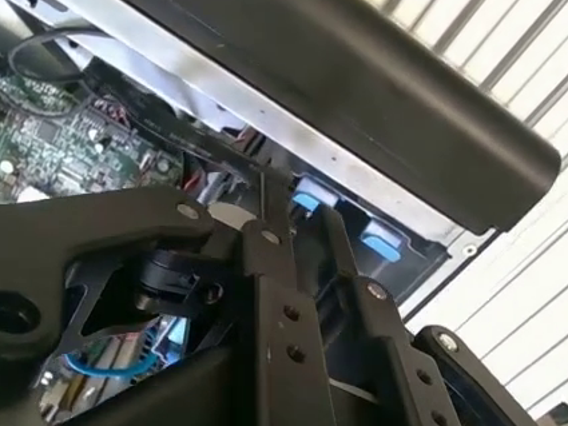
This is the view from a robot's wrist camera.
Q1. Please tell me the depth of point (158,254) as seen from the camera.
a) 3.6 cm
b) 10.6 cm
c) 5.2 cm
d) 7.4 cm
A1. b

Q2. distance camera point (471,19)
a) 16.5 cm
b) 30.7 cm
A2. b

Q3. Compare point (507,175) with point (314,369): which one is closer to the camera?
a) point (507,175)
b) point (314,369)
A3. b

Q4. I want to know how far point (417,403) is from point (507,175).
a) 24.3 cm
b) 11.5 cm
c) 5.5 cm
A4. b

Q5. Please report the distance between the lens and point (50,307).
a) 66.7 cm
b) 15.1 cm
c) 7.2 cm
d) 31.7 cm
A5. c

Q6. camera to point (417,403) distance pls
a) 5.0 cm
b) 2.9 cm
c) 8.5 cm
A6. c

